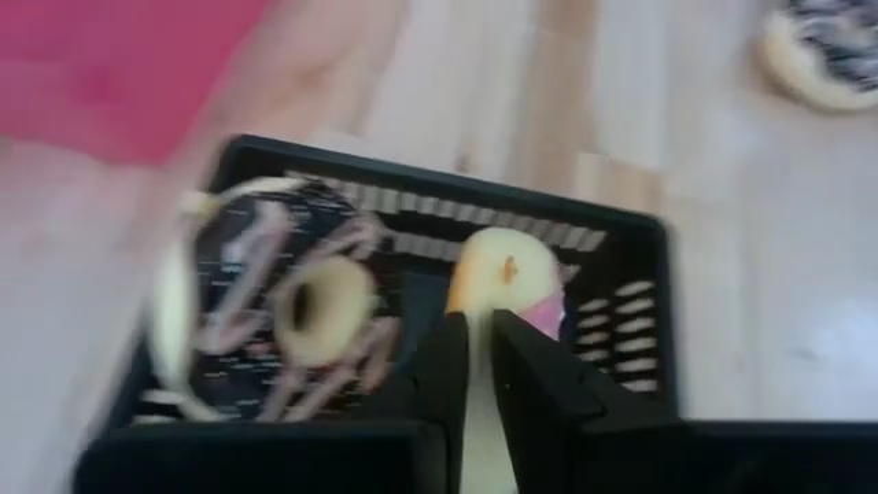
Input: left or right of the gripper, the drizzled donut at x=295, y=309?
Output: Easy: left.
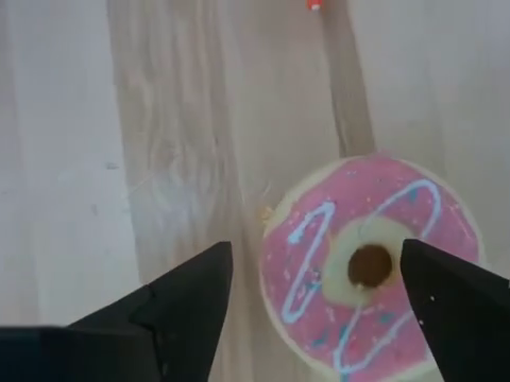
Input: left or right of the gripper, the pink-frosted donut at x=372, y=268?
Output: Easy: right.
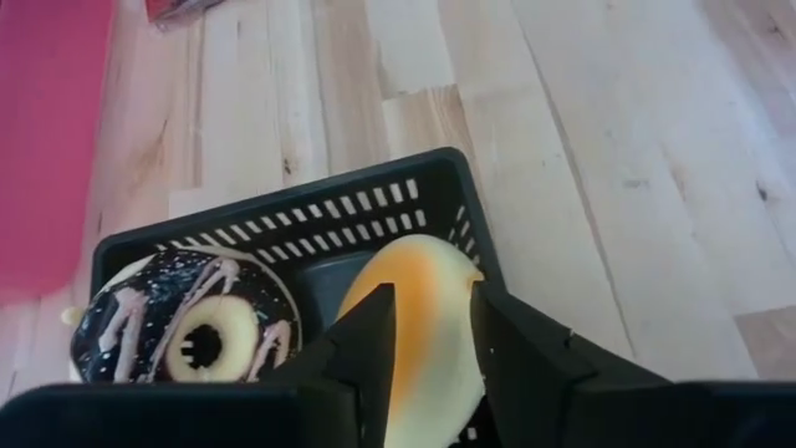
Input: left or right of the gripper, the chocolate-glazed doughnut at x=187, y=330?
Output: Easy: left.
